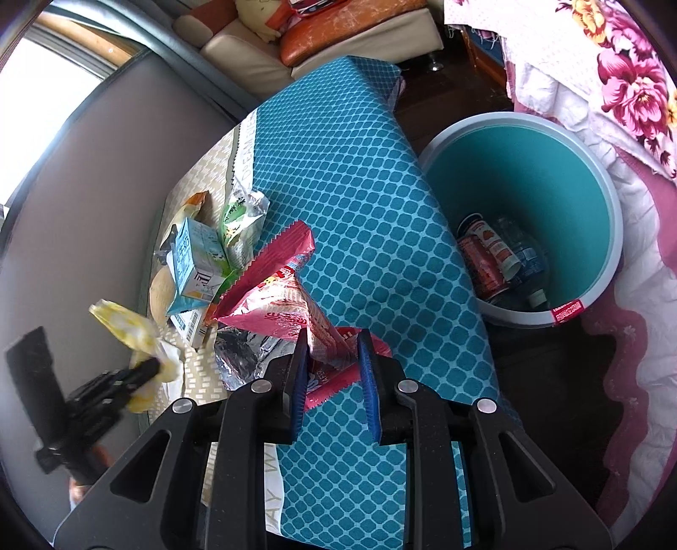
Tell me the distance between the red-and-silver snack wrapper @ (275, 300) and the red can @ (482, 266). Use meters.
0.296
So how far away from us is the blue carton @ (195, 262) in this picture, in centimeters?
22.7
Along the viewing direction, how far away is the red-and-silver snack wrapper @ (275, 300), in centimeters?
11.2
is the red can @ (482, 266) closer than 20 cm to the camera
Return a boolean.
false
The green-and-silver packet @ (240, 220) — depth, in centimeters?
25.1
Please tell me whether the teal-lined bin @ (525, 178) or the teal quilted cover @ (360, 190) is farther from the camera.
teal-lined bin
